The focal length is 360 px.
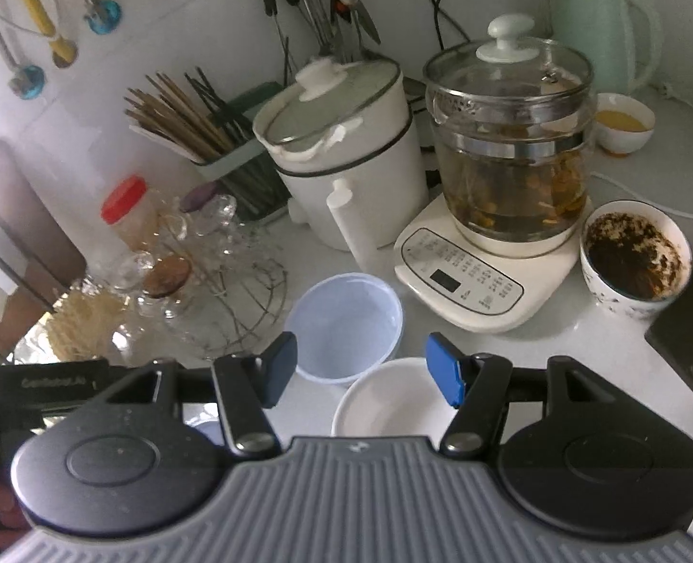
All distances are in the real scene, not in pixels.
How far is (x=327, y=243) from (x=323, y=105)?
0.18 metres

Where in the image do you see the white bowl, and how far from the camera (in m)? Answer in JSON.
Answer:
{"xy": [389, 407], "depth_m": 0.302}

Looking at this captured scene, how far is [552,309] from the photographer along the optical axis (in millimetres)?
307

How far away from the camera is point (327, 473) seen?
5.1 cm

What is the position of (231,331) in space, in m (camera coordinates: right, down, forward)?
(-0.138, 0.061, 0.407)

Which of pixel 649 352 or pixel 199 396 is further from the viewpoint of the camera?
pixel 649 352

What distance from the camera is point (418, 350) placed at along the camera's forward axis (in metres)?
0.34

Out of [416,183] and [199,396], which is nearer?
[199,396]

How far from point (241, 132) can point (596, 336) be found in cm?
49.7

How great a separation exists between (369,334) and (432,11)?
565 mm

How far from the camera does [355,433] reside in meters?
0.28

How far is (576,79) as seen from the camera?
184 millimetres

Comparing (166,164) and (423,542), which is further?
(166,164)

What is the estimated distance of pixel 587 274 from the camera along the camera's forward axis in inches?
10.30

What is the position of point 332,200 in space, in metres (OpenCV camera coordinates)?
(-0.013, -0.072, 0.309)

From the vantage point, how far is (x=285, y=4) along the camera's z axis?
37.9 cm

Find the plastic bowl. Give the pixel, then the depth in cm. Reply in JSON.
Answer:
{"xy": [346, 325], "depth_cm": 38.1}

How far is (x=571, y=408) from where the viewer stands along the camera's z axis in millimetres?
59

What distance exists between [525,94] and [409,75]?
17.29 inches
